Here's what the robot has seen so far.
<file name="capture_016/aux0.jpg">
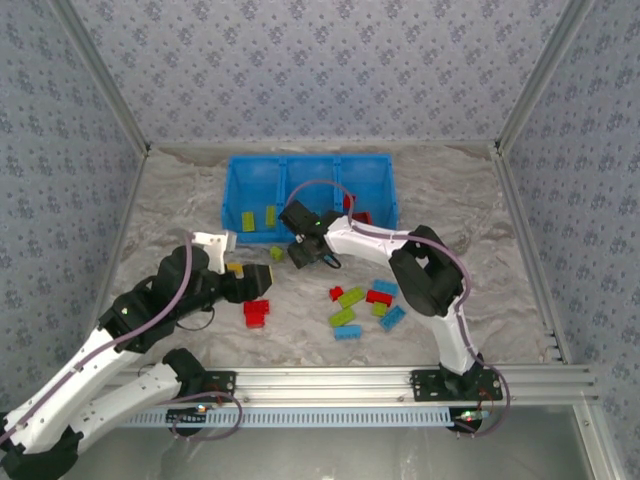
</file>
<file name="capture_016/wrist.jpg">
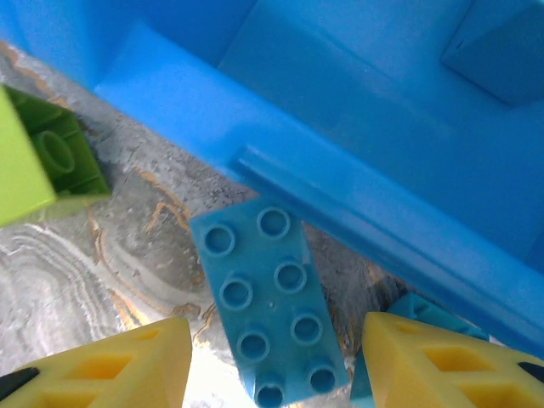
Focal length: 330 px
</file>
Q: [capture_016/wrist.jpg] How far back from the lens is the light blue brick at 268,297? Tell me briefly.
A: Close to 9.6 centimeters.
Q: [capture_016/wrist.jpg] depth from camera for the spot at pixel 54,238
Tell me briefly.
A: Roughly 11.3 centimeters.
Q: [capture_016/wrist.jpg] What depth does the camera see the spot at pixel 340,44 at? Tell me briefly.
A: About 11.0 centimeters from the camera.
